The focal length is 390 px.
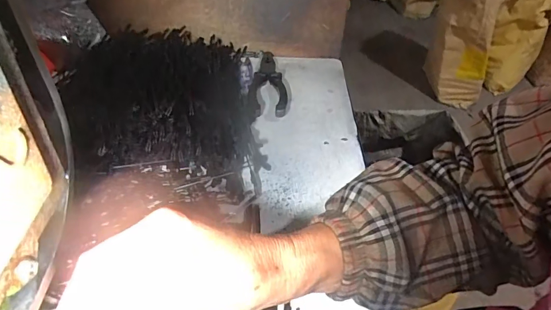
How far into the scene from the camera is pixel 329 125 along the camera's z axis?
1.579 ft

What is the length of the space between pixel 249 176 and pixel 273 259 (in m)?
0.18

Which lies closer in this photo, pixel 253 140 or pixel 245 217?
pixel 245 217

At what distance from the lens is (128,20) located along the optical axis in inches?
22.82

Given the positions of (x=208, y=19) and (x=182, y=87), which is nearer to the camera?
(x=182, y=87)

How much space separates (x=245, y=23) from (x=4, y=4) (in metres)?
0.46

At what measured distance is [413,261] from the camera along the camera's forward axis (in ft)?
0.88

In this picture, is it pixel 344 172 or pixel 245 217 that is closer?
pixel 245 217

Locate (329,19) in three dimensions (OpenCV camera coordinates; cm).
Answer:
(8.2, -20.5, 57.6)

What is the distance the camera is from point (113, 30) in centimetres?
59.6

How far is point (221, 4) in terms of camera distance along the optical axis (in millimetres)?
582

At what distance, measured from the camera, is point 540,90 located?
0.28m

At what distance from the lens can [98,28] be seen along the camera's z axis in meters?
0.56

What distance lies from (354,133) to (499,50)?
6.708ft

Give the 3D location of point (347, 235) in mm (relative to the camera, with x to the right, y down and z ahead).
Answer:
(48, 53, 256)

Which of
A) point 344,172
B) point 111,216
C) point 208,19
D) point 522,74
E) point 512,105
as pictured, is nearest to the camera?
point 512,105

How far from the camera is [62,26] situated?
0.52 metres

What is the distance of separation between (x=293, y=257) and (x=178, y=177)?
0.618 feet

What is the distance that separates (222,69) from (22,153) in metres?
0.42

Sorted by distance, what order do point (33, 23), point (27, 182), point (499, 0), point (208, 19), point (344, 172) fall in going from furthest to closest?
point (499, 0)
point (208, 19)
point (33, 23)
point (344, 172)
point (27, 182)

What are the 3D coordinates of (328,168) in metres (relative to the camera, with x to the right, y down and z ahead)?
(0.057, 0.015, 0.420)

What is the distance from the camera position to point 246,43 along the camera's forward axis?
618mm

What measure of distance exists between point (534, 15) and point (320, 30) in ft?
6.25
